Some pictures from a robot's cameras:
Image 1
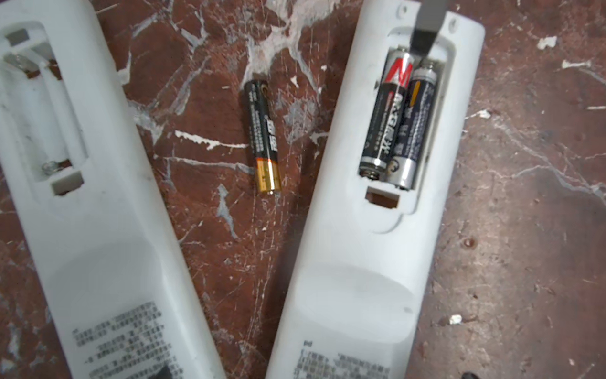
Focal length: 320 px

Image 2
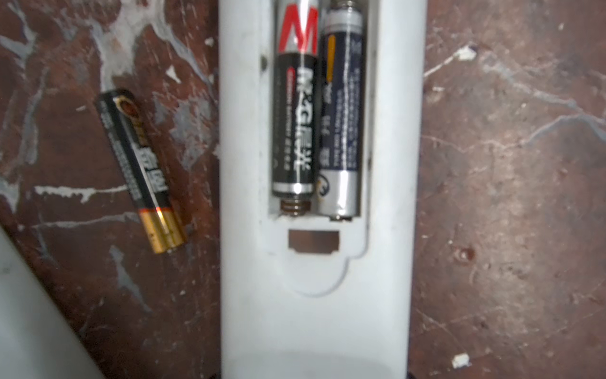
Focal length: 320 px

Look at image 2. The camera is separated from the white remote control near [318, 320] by 7.4 cm.
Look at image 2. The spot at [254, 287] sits 7.5 cm from the camera.
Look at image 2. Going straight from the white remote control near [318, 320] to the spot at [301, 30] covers 6.1 cm.
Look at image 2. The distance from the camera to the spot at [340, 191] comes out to 7.2 cm.
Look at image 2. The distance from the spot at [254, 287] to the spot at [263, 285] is 0.2 cm.
